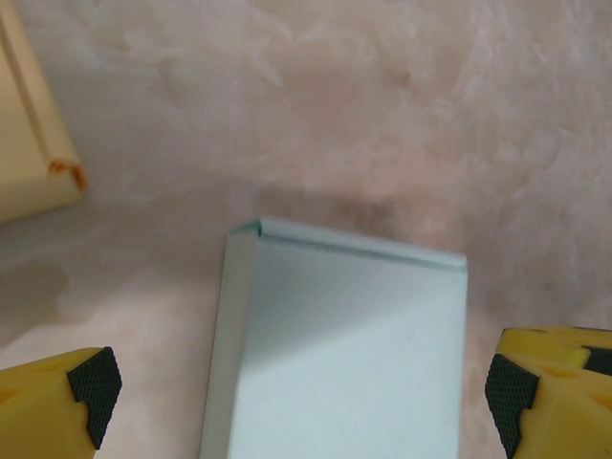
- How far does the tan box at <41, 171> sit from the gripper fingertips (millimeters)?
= 88
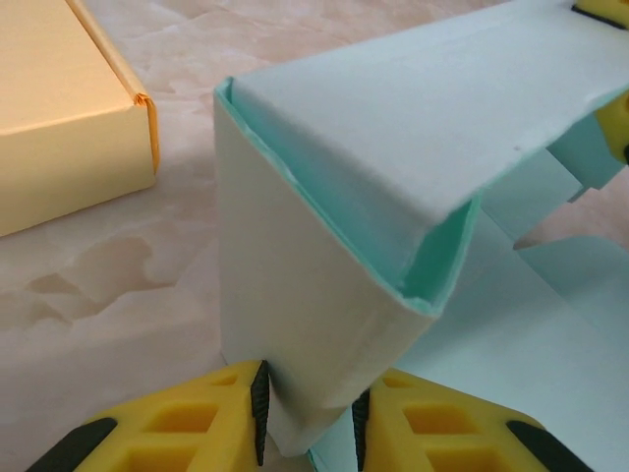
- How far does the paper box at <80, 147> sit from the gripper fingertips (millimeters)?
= 105
